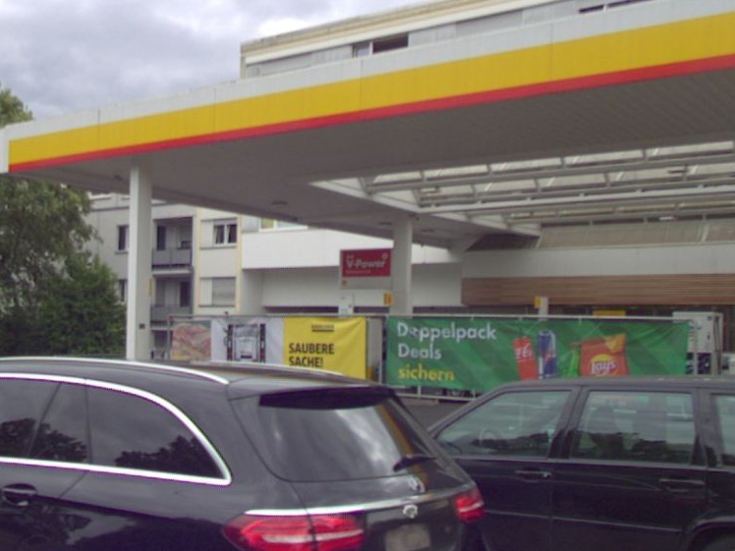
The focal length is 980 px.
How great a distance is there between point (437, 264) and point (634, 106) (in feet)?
69.9

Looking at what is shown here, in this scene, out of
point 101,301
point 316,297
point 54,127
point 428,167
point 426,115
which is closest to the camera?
point 426,115

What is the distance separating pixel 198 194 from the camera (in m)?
23.0

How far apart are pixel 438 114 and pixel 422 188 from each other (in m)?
6.74

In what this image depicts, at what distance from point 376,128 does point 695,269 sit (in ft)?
49.7

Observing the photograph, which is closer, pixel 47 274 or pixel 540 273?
pixel 540 273

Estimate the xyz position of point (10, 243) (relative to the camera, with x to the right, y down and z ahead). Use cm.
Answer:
(-1518, -140, 4014)

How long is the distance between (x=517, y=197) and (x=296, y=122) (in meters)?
9.90

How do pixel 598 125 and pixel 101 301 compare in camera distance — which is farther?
pixel 101 301

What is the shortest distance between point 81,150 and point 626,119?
8.97 meters

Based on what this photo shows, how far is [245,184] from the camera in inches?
850

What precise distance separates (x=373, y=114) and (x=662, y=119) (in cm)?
452

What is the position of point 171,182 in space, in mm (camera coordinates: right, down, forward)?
(-4332, -2018, 21387)

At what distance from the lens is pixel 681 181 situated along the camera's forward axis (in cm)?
2166

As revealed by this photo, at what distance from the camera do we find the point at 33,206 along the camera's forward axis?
3926 cm

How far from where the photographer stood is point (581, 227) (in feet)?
100

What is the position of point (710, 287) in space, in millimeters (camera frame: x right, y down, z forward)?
(8949, 343, 28141)

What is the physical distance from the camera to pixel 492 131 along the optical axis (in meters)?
16.3

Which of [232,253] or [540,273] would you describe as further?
[232,253]

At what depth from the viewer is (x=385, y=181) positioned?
2247cm

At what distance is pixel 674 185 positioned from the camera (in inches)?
855

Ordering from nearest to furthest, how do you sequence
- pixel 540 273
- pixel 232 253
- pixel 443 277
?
pixel 540 273, pixel 443 277, pixel 232 253

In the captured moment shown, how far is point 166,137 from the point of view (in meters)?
16.0
